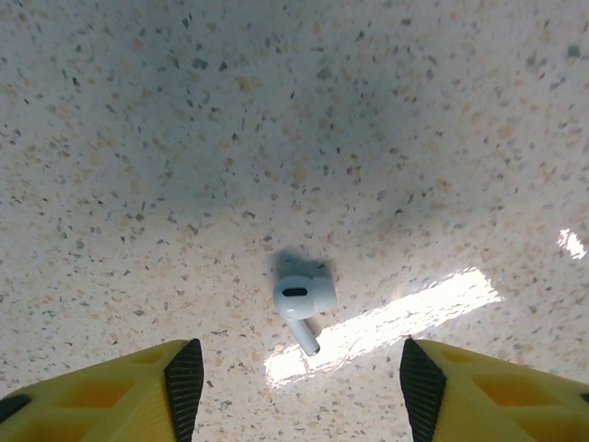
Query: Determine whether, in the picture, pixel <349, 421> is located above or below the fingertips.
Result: below
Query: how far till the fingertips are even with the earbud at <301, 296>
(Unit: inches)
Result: 1.4 inches
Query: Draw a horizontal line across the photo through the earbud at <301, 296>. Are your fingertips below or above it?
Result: below
